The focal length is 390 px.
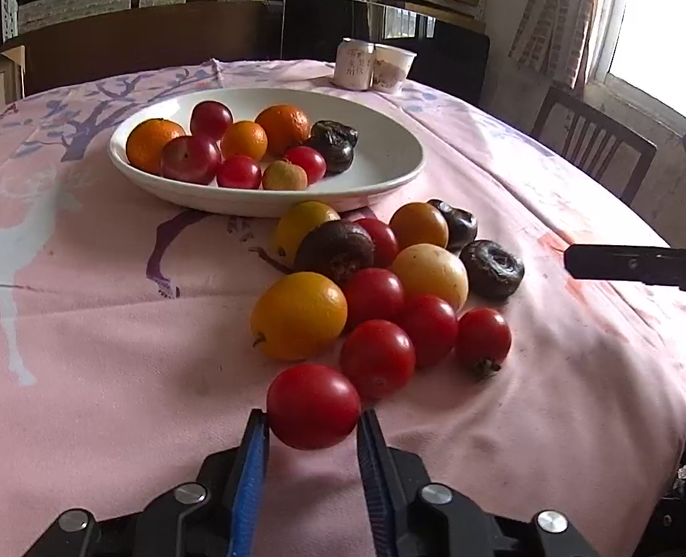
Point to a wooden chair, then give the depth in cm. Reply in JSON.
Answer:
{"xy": [593, 148], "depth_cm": 87.1}

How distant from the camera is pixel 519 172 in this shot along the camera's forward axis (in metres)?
0.43

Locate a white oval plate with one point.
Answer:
[383,180]

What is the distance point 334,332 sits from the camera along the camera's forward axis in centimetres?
16.0

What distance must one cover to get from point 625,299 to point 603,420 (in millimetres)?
155

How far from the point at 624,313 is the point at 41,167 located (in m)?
0.51

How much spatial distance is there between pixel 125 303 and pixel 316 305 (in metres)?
0.10

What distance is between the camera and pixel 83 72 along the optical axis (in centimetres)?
90.1

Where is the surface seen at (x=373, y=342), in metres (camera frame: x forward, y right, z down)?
(0.148, 0.012, 0.025)

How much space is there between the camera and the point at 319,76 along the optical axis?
2.144 feet

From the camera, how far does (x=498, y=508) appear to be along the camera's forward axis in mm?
117

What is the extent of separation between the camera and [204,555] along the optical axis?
0.06 meters

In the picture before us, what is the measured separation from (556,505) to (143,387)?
0.18 meters

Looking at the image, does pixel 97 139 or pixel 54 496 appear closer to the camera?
pixel 54 496

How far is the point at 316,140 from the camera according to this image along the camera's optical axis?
288 mm

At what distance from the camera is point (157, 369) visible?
0.15 meters

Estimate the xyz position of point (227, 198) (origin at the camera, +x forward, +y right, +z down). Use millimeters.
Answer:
(205, -63, -46)

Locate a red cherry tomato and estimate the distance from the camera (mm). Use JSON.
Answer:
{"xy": [312, 405], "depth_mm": 110}

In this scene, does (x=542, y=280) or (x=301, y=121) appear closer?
(x=542, y=280)

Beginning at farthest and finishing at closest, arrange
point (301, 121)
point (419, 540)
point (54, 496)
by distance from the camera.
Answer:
point (301, 121), point (54, 496), point (419, 540)
